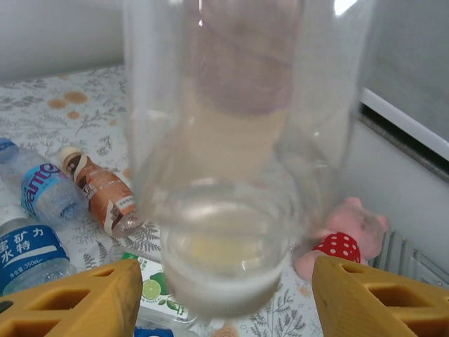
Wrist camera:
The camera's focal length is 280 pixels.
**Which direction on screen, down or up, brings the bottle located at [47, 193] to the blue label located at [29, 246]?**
down

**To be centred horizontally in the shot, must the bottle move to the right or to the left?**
right

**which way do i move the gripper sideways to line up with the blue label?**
left

